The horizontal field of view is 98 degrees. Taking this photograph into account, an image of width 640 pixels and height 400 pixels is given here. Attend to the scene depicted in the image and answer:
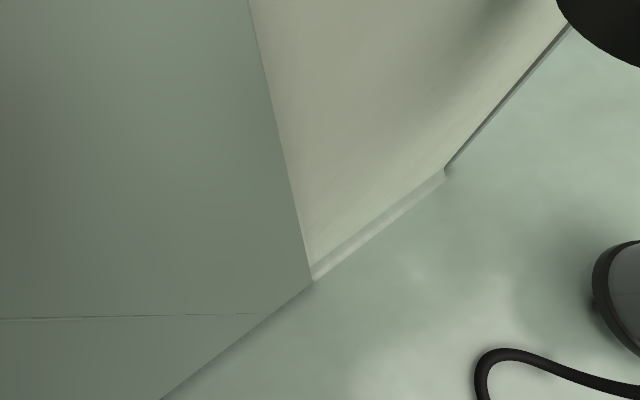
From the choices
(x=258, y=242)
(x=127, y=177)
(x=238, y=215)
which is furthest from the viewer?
(x=258, y=242)

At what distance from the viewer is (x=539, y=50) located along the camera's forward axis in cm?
52.6

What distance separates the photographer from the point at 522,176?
1.010 m

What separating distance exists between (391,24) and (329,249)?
2.235ft

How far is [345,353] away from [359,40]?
2.697ft

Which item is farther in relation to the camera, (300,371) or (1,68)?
(300,371)

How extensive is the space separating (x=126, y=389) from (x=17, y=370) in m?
0.297

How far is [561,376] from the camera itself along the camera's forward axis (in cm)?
73.1

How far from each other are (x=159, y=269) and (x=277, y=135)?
11.7 centimetres

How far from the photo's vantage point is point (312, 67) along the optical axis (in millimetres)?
179

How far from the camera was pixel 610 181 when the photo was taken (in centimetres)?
100.3

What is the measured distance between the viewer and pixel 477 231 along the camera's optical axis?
93.3 centimetres

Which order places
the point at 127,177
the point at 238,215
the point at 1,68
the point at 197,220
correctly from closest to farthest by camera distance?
the point at 1,68 < the point at 127,177 < the point at 197,220 < the point at 238,215

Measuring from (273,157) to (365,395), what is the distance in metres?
0.834

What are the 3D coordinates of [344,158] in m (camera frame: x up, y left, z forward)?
(0.050, -0.029, 0.335)

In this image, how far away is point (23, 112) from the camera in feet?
0.229

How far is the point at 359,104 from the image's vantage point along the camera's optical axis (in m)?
0.255

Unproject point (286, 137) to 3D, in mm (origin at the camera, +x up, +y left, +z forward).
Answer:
(50, 27, 222)

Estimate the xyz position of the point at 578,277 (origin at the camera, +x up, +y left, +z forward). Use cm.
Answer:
(-24.4, -81.6, 87.8)

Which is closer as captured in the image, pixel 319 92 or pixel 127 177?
pixel 127 177

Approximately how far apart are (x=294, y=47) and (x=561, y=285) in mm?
1105

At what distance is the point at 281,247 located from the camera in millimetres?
321

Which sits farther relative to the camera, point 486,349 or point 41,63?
point 486,349
